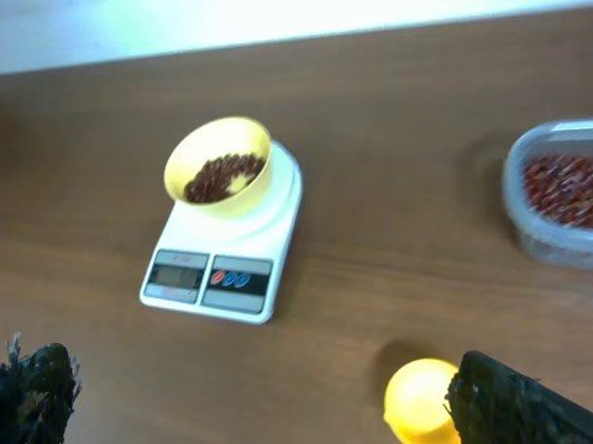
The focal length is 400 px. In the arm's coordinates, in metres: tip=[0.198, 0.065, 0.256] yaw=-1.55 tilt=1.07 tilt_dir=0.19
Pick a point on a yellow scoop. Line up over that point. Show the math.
Yellow scoop: pixel (416, 417)
Going straight down, the gripper lands: below the image
Gap right in the image ~ 0.040 m
Gap up in the image ~ 0.024 m
Image right, in the arm's axes = (cos(yaw), sin(yaw)) = (cos(-1.55), sin(-1.55)) = (0.021, -1.000)
Image up, in the arm's axes = (-sin(yaw), cos(yaw)) = (1.000, 0.021)
Move = gap right * image right + gap up * image up = 0.040 * (0.021, -1.000) + 0.024 * (1.000, 0.021) = (0.025, -0.039) m
Goal = tip + move = (0.198, 0.065) + (0.025, -0.039) = (0.223, 0.026) m
Length of the move = sqrt(0.025**2 + (-0.039)**2) = 0.046 m
Lined up already (within 0.02 m)? 0.046 >= 0.02, so no
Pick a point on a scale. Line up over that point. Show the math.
Scale: pixel (216, 264)
Going straight down, the gripper lands: below the image
Gap right in the image ~ -0.132 m
Gap up in the image ~ 0.182 m
Image right, in the arm's axes = (cos(yaw), sin(yaw)) = (cos(-1.55), sin(-1.55)) = (0.021, -1.000)
Image up, in the arm's axes = (-sin(yaw), cos(yaw)) = (1.000, 0.021)
Move = gap right * image right + gap up * image up = -0.132 * (0.021, -1.000) + 0.182 * (1.000, 0.021) = (0.179, 0.136) m
Goal = tip + move = (0.198, 0.065) + (0.179, 0.136) = (0.377, 0.201) m
Length of the move = sqrt(0.179**2 + 0.136**2) = 0.225 m
Lined up already (within 0.02 m)? 0.225 >= 0.02, so no
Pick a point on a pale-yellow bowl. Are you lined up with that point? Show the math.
Pale-yellow bowl: pixel (234, 135)
Going straight down, the gripper lands: below the image
Gap right in the image ~ -0.102 m
Gap up in the image ~ 0.319 m
Image right, in the arm's axes = (cos(yaw), sin(yaw)) = (cos(-1.55), sin(-1.55)) = (0.021, -1.000)
Image up, in the arm's axes = (-sin(yaw), cos(yaw)) = (1.000, 0.021)
Move = gap right * image right + gap up * image up = -0.102 * (0.021, -1.000) + 0.319 * (1.000, 0.021) = (0.317, 0.109) m
Goal = tip + move = (0.198, 0.065) + (0.317, 0.109) = (0.515, 0.174) m
Length of the move = sqrt(0.317**2 + 0.109**2) = 0.335 m
Lined up (within 0.02 m)? 0.335 >= 0.02, so no
